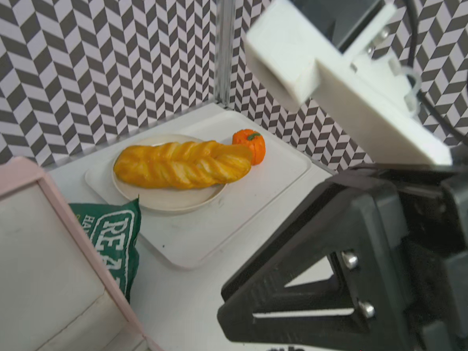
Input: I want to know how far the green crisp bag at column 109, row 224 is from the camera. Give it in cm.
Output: 38cm
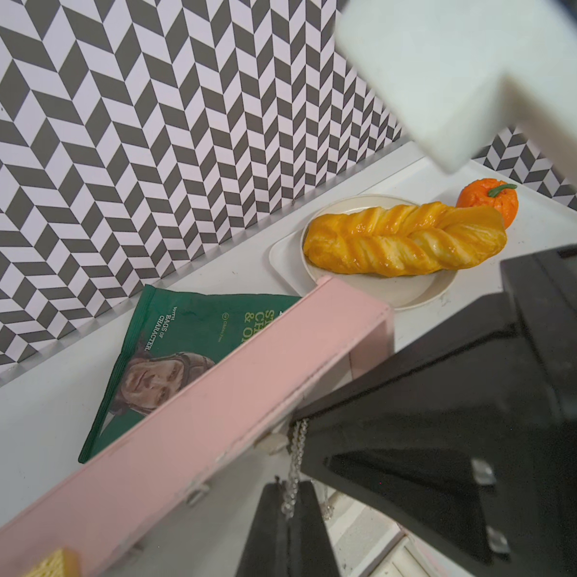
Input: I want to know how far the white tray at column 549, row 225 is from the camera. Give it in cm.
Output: 44cm
